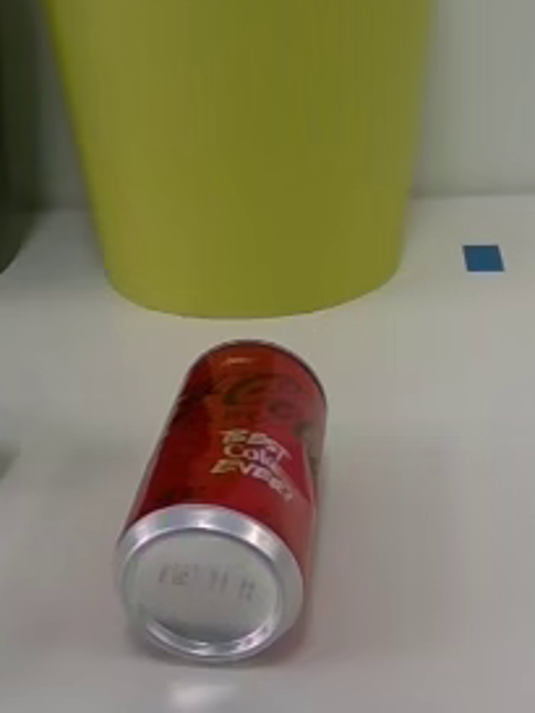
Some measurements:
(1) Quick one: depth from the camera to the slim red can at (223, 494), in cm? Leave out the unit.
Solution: 26.6
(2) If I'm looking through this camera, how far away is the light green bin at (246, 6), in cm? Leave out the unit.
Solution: 42.4
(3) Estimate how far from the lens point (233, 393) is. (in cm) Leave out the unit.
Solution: 31.2
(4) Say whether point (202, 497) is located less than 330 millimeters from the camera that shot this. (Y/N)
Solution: Y.
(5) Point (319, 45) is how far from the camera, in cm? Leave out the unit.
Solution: 44.1
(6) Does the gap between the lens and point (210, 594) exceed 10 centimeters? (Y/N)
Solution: Y.
